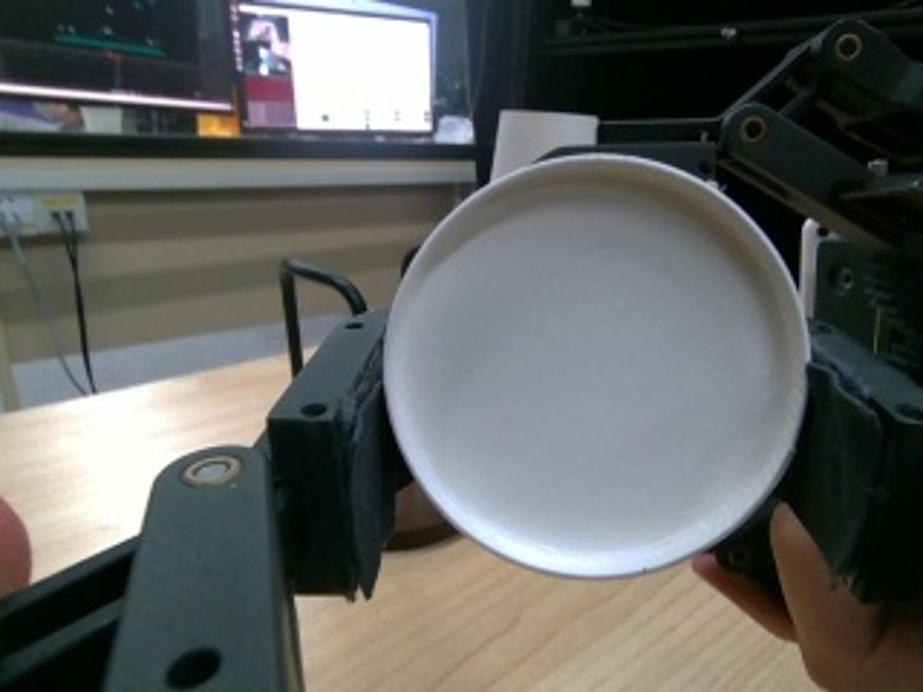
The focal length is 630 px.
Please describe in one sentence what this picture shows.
A black gripper holds a round white object above a light wooden table, with part of a hand at the lower right and lit monitors in the background.
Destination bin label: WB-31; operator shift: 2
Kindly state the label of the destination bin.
WB-31
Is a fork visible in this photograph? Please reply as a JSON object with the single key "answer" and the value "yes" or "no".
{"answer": "no"}
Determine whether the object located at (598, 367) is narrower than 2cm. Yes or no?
no
